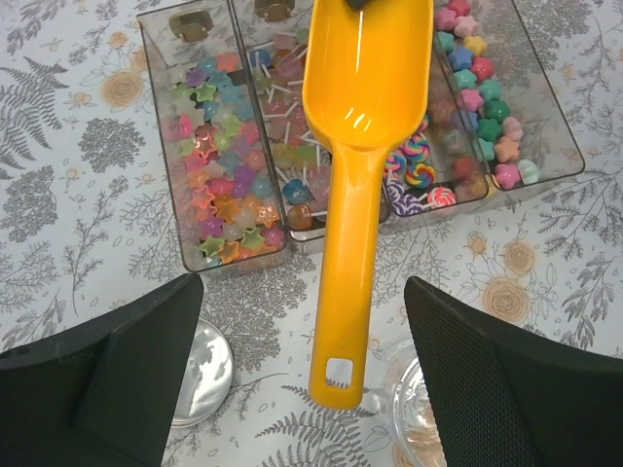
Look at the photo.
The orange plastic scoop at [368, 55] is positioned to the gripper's right.
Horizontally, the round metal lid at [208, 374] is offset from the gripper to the left.
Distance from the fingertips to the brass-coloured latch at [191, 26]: 11.9 in.
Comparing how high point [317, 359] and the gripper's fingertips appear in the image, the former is lower.
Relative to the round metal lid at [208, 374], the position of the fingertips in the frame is higher.
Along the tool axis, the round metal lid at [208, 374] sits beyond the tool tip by 1.3 in.
